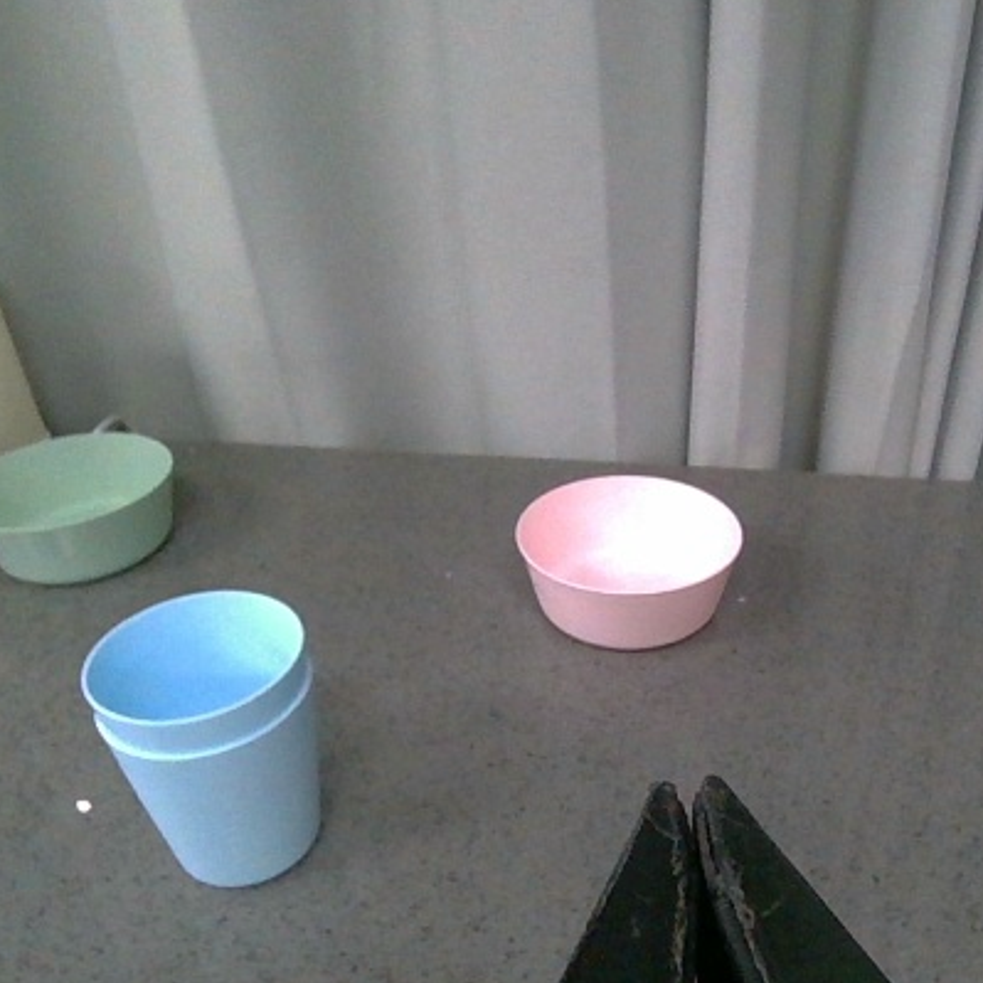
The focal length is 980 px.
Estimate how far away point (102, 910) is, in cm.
37.8
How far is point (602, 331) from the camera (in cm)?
63.9
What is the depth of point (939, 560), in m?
0.593
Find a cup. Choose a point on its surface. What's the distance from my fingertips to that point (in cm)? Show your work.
Where the fingertips would meet: pixel (683, 805), depth ≈ 10.0 cm
Cup: pixel (203, 673), depth ≈ 39.8 cm
Forward = object depth - fingertip depth = 39.8 - 10.0 = 29.8 cm
Right of the fingertips ≈ -17.2 cm
Down from the fingertips ≈ 1.3 cm
Total distance = √(forward² + right² + down²) = √(29.8² + (-17.2)² + 1.3²) = 34.4 cm
